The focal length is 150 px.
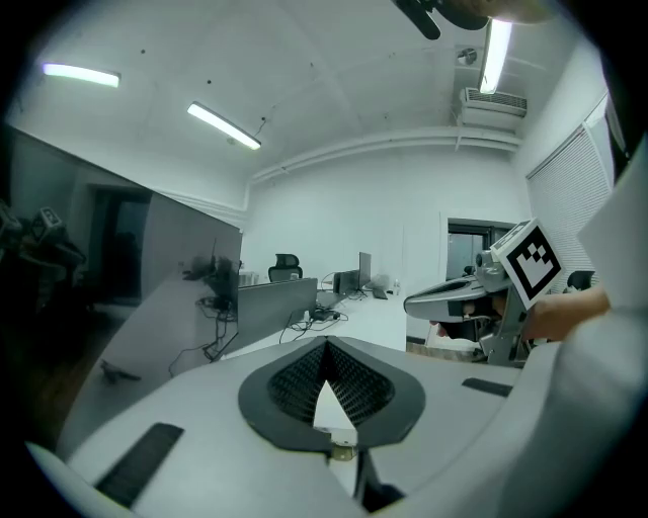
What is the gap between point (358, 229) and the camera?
7.714 ft

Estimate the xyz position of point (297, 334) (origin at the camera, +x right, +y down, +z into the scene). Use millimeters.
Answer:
(-136, 375, 721)

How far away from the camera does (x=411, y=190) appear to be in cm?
196.3

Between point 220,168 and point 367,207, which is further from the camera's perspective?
point 220,168

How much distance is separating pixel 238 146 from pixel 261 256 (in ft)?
8.198

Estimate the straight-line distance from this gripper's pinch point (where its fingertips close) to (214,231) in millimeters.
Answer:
349

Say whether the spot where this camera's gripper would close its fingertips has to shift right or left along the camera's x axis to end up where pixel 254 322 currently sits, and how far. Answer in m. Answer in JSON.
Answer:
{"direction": "left", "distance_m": 0.305}

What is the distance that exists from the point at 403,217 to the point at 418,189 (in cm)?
48.3

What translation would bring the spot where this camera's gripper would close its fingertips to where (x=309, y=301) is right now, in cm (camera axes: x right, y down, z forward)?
(-10.2, 21.2, 83.9)

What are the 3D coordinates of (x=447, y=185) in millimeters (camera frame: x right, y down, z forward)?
(1763, -1078, 1709)

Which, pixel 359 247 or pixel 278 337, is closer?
pixel 278 337

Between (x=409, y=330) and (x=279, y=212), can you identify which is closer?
(x=409, y=330)

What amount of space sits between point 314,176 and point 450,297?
3.162 metres

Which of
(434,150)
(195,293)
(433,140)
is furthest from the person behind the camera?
(434,150)

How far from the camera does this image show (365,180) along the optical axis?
230.4 cm

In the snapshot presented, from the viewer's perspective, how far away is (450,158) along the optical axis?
1.646m

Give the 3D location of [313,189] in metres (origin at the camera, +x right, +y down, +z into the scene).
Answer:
(-0.207, -1.371, 2.783)

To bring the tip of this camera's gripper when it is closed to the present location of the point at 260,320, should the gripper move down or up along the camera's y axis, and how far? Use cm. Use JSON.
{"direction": "down", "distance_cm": 21.3}

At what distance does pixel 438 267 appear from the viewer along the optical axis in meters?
1.789

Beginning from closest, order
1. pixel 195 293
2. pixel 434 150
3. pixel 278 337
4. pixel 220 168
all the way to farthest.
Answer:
pixel 195 293 < pixel 278 337 < pixel 434 150 < pixel 220 168

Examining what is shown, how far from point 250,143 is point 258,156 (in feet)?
3.808

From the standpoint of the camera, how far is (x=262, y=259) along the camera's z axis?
343.4 cm

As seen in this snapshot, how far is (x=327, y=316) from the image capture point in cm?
95.3

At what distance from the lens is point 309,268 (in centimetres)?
279.6

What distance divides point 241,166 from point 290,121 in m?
1.813

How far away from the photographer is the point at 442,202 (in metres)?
1.755

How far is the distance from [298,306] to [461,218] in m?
2.338
